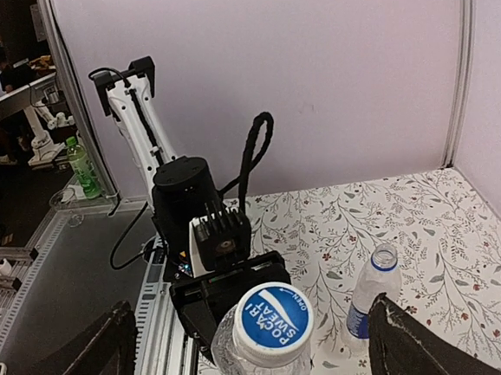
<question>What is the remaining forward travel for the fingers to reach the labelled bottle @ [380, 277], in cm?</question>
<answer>Close to 14.3 centimetres.</answer>
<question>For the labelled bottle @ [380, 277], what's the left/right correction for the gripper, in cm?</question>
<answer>Roughly 14.4 centimetres right.</answer>
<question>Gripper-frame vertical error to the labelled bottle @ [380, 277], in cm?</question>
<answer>Move the gripper 14.4 centimetres down.</answer>
